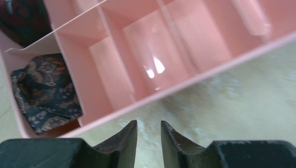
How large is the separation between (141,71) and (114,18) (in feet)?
0.26

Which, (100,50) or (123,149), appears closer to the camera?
(123,149)

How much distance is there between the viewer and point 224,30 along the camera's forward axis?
195 mm

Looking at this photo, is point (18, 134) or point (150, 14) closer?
point (150, 14)

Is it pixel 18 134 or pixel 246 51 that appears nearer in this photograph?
pixel 246 51

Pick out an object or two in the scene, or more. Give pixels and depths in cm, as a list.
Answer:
- paisley roll (45, 92): 14.1 cm

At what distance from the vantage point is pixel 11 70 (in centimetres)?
16.3

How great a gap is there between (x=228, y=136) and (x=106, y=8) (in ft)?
0.70

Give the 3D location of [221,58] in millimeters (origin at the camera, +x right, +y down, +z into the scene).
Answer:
(92, -36, 195)

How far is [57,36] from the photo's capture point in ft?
0.55

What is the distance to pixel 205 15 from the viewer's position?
200mm

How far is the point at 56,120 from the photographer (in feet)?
0.47

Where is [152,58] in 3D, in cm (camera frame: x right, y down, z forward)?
(0.2, -3.8, 21.3)

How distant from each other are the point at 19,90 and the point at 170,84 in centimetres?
16.4

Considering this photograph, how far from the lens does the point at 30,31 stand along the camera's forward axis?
0.18 metres

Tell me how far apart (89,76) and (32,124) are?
0.263 feet

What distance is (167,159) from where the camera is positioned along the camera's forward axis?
0.270 ft

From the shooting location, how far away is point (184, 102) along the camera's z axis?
0.20 m
